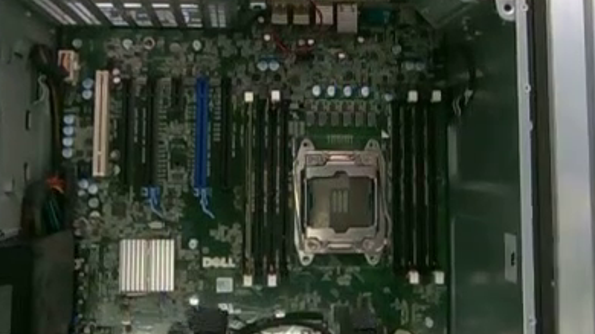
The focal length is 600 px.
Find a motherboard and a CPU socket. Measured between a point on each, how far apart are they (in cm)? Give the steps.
Motherboard: pixel (257, 163), depth ~ 50.2 cm
CPU socket: pixel (340, 186), depth ~ 50.2 cm
Difference in the image plane ~ 7.3 cm
Depth difference = 50.2 - 50.2 = 0.0 cm
Total distance = sqrt(difference in the image plane**2 + depth difference**2) = sqrt(7.3**2 + 0.0**2) = 7.3 cm
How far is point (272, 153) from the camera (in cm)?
50.2
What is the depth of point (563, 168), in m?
0.537
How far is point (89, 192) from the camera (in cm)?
49.1
